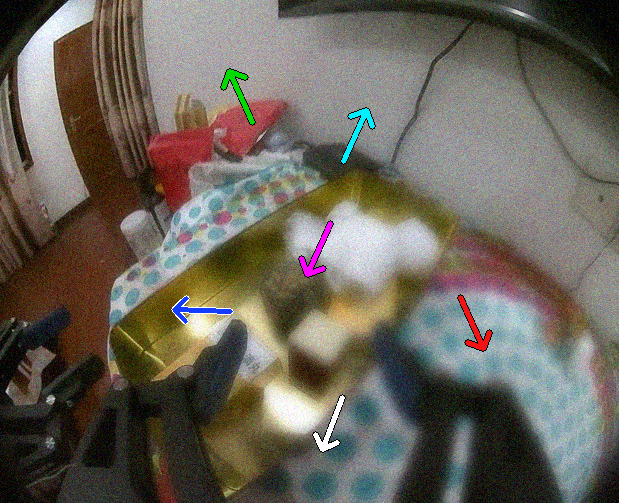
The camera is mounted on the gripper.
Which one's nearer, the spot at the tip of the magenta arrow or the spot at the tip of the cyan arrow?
The spot at the tip of the magenta arrow, by the look of it.
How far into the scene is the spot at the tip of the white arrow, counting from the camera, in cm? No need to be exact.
The spot at the tip of the white arrow sits about 13 centimeters away.
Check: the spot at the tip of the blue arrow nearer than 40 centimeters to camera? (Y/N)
Y
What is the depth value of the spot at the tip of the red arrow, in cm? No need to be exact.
Estimated at 18 centimeters.
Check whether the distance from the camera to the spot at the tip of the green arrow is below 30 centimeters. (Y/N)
N
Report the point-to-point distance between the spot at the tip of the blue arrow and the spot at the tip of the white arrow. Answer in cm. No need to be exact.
Straight line: 17 centimeters.
